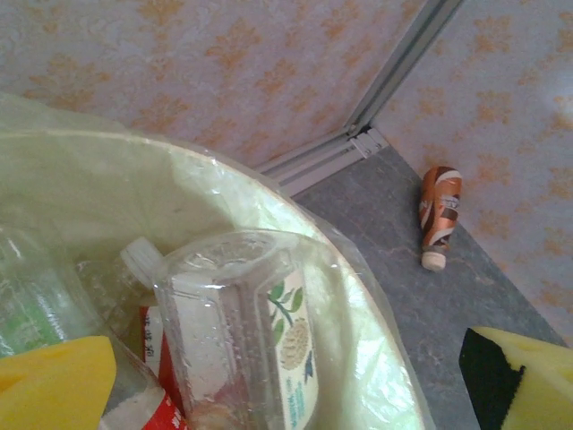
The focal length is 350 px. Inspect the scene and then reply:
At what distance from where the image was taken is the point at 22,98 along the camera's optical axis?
9.25 inches

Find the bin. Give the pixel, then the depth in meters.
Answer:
[107, 188], 0.186 meters

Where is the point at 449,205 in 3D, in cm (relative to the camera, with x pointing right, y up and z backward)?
(25.6, 1.6, -53.5)

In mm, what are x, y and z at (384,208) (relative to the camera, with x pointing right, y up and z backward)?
(166, 12, -570)

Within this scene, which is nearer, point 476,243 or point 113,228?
point 113,228

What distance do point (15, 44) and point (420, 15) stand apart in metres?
0.478

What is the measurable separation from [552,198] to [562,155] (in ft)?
0.209

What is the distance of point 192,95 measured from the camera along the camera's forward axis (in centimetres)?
34.0

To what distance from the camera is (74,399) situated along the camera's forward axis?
80mm

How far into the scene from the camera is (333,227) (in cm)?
52.4

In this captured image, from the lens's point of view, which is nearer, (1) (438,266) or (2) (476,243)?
(1) (438,266)

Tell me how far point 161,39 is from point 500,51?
435mm

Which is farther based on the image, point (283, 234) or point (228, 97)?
point (228, 97)

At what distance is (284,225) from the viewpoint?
0.166 meters

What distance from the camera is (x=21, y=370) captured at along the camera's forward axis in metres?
0.074

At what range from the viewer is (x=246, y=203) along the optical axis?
0.563 feet

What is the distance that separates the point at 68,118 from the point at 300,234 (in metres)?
0.120

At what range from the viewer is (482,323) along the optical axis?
0.526 metres
